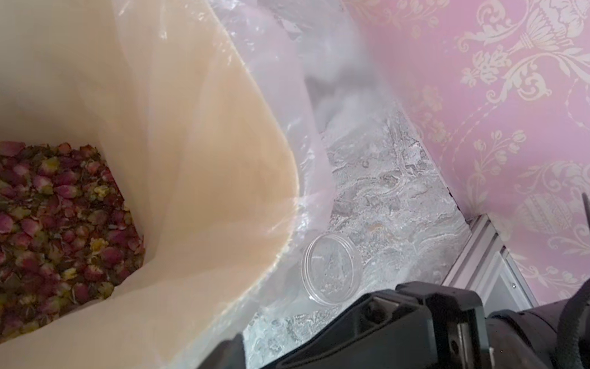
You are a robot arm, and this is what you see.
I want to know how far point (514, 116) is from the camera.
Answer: 59.0 centimetres
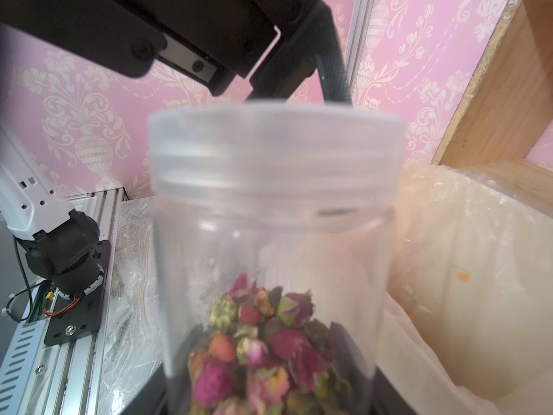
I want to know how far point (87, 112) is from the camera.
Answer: 53.0 centimetres
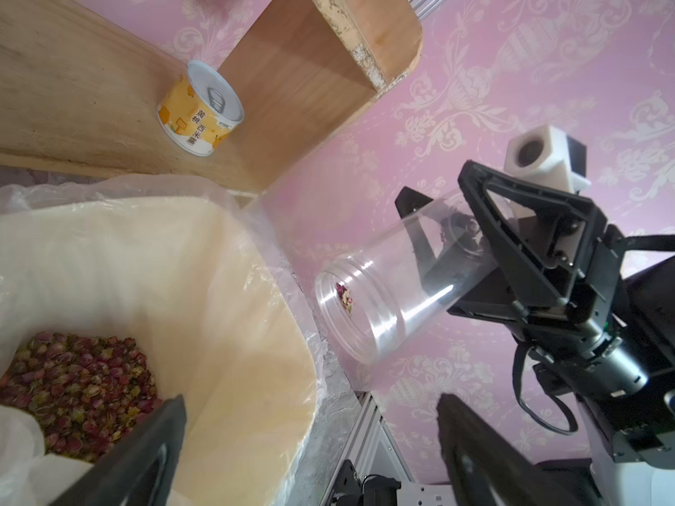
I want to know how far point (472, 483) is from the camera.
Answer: 8.5 centimetres
